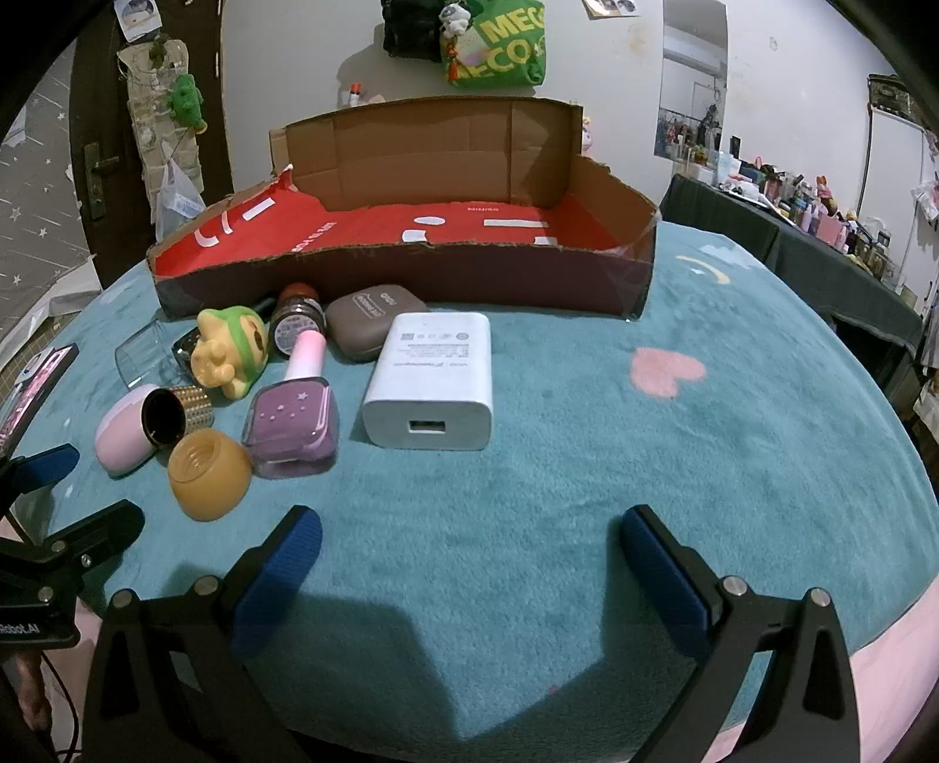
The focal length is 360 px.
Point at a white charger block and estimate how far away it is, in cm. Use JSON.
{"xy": [428, 398], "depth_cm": 11.8}
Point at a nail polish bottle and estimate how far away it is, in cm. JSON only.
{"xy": [291, 427], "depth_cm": 11.7}
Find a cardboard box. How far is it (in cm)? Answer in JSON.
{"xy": [539, 226], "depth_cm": 32.9}
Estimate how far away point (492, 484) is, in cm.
12.2
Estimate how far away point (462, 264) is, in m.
0.183
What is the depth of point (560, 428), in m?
0.140
